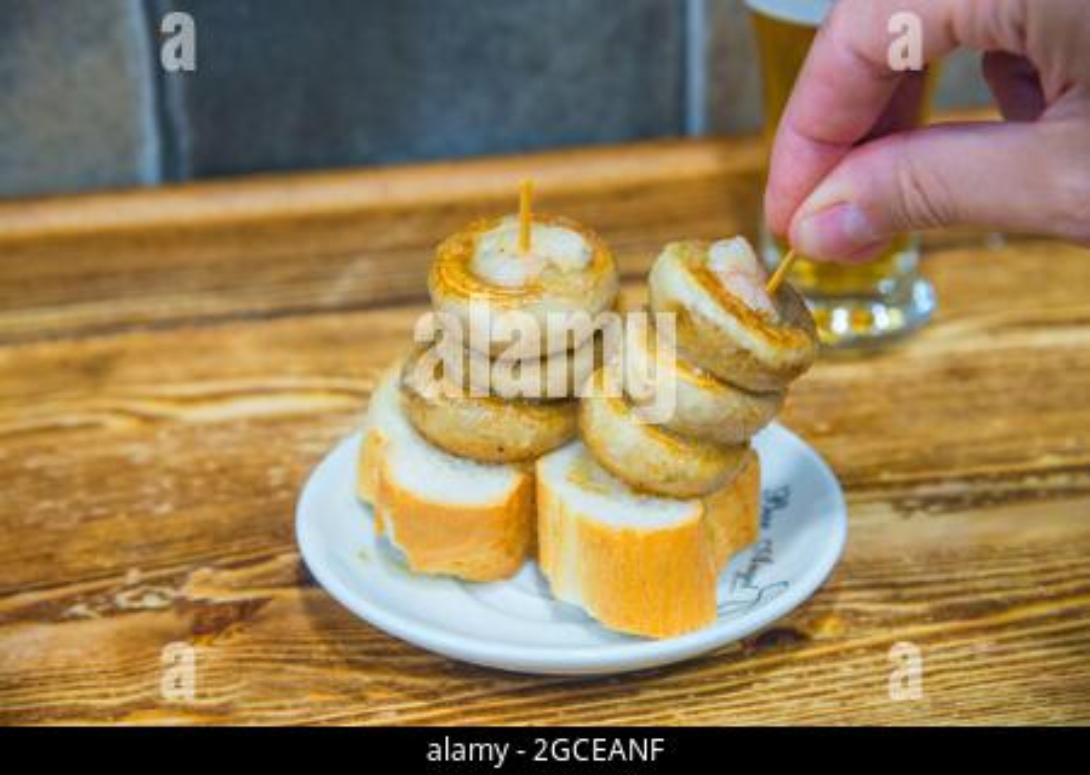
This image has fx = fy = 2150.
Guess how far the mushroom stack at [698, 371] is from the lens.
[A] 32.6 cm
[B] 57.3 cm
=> B
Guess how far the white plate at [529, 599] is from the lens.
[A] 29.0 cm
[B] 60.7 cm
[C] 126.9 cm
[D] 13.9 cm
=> B
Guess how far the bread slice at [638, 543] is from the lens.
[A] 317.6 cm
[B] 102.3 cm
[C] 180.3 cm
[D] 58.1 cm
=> D
